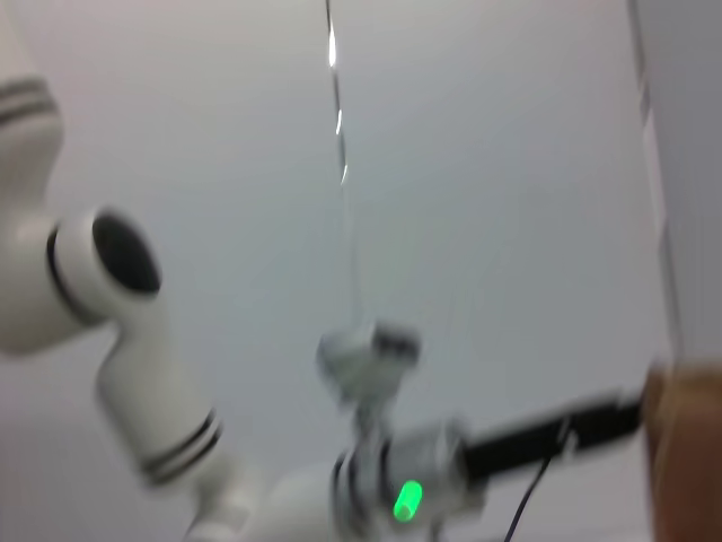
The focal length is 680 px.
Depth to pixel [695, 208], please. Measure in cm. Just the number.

84.4

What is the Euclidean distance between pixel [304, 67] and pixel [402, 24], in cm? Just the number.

13.6

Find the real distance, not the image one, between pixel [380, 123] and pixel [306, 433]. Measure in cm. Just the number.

39.1

